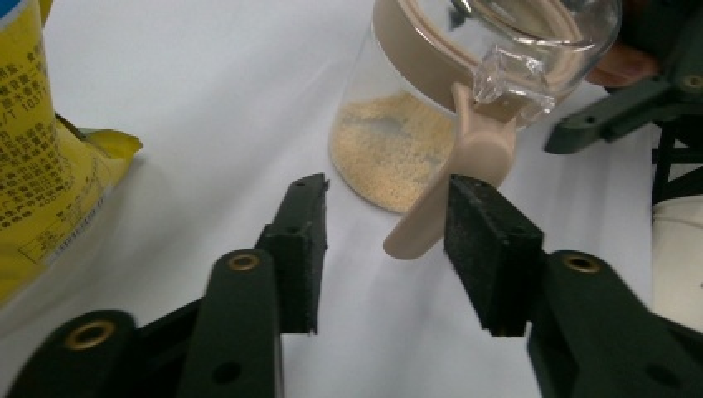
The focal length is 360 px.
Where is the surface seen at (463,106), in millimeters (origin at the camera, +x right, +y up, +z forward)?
(33, 28, 108)

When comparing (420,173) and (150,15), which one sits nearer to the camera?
(420,173)

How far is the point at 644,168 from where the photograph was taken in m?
0.27

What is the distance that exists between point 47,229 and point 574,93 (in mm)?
333

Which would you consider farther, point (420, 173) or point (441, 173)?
point (420, 173)

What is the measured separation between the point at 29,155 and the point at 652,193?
35.3 cm

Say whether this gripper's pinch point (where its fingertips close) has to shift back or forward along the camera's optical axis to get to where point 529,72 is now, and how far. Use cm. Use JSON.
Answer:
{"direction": "back", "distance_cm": 2.4}

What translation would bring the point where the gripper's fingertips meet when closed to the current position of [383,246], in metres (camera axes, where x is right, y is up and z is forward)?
(0.005, -0.019, 0.052)

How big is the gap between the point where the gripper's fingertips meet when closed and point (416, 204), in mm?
15

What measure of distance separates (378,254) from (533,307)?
10.5 cm

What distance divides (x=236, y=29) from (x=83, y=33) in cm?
7.9

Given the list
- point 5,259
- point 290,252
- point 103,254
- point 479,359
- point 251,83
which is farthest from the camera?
point 251,83

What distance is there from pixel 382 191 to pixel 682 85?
13.6 centimetres

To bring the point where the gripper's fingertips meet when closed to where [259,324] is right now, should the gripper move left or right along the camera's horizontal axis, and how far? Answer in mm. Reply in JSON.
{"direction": "left", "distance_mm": 24}

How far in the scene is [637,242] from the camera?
230mm

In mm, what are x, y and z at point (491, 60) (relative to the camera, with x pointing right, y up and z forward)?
(35, 34, 89)

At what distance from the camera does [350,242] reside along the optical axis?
176 millimetres

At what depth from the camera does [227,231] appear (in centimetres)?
16.2

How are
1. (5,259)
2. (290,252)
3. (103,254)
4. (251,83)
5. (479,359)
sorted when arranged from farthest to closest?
(251,83), (479,359), (103,254), (5,259), (290,252)

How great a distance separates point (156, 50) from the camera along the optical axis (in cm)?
19.5

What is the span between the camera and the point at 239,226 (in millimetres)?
164

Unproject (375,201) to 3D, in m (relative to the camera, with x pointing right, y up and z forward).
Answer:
(0.012, -0.001, 0.184)

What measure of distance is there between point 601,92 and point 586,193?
112 mm

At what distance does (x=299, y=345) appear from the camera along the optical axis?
0.15 meters

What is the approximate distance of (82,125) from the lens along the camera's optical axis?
16.5 centimetres

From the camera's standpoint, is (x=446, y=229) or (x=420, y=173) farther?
(x=420, y=173)

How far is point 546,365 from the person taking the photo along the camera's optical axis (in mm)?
67
